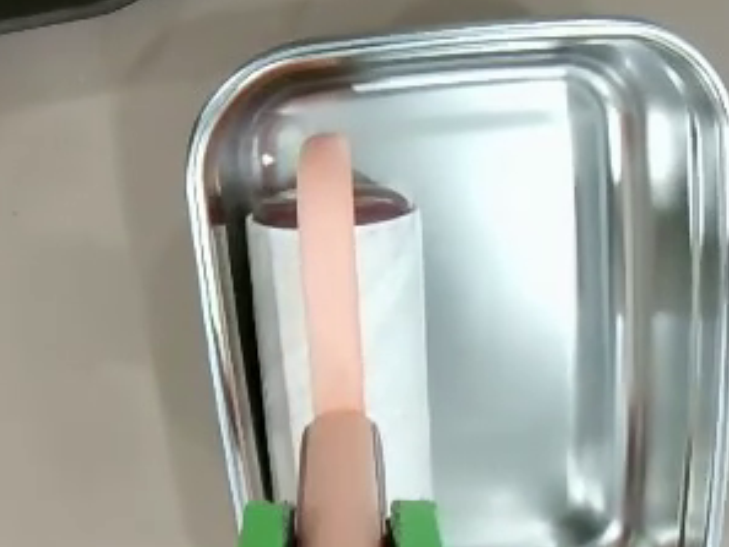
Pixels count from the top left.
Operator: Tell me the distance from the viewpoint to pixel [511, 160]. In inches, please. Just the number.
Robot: 9.9
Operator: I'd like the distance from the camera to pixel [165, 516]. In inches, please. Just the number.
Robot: 10.8
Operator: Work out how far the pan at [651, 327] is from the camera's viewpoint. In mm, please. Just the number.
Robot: 252
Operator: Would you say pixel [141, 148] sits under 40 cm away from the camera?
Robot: yep
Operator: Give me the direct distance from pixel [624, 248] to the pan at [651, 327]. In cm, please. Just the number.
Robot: 2.4
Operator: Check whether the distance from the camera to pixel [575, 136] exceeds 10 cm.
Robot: yep
